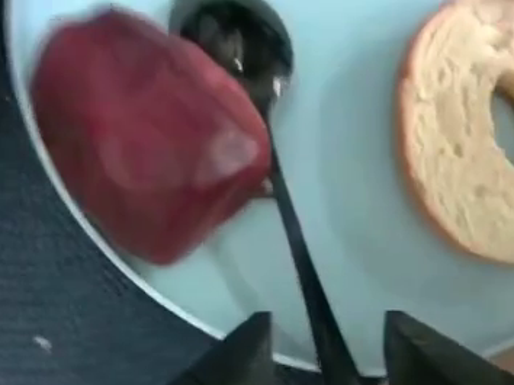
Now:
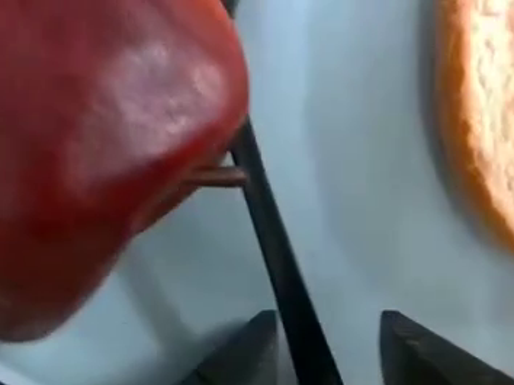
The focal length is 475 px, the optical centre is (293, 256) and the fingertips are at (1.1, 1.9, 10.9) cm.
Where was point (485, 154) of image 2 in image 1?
[422, 182]
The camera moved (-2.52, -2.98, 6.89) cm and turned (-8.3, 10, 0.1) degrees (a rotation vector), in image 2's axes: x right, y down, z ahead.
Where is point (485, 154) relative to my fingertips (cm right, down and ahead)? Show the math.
In image 1: (422, 182)
Lens distortion: small
Without the rotation = (422, 182) rotated by (8.3, -10, -0.1) degrees = (339, 113)
Shift in x = 339 - 485 = -146 px
Pixels from centre = 339 - 293 = 46 px
Depth = (focal length * move right - pixels from centre * move ahead) / shift = (475 * (-2.52) - 46 * 6.89) / (-146) = (-1197 - 316.94) / (-146) = -1513.94 / (-146) = 10.4 cm
Right of the camera = (x - centre x) * depth / focal length = (485 - 293) * 10.4 / 475 = 4.2 cm
Down from the camera = (y - centre y) * depth / focal length = (154 - 256) * 10.4 / 475 = -2.2 cm
Offset = (right, down, depth) - fingertips = (4.2, -2.2, 10.4) - (1.1, 1.9, 10.9) = (3.1, -4.1, -0.5) cm
Would the fingertips close on that exact spot? no
